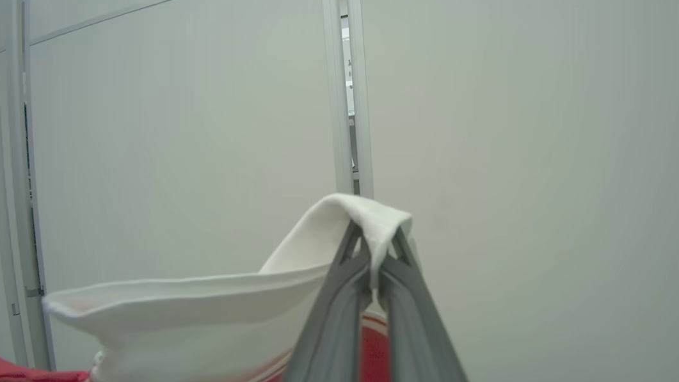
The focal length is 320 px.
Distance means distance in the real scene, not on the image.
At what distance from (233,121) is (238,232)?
24.9 centimetres

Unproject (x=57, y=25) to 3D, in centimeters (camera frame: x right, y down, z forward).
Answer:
(-68.7, -40.3, 78.3)

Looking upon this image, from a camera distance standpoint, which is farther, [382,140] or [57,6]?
[57,6]

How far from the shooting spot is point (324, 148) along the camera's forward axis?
62.8 cm

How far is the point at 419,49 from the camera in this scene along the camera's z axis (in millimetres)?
598

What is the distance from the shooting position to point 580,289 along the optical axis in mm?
550

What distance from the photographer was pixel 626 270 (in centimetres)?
52.4

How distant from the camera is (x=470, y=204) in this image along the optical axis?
0.609 metres

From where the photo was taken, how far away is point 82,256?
0.860m

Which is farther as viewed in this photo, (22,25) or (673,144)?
(22,25)

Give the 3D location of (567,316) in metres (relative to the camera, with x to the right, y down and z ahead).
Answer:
(0.431, 0.237, 0.556)

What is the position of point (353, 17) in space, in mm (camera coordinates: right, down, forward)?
(28, -343, 620)

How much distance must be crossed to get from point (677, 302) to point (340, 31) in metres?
0.802

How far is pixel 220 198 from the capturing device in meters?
0.729

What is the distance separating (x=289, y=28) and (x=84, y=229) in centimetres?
73.1

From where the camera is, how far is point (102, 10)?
751mm

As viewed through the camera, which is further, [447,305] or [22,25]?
[22,25]

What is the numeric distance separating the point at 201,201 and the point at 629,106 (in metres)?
0.886

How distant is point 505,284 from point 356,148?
39.4 cm

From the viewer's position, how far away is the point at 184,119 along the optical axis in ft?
2.441

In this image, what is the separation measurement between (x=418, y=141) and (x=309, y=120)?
0.739 feet
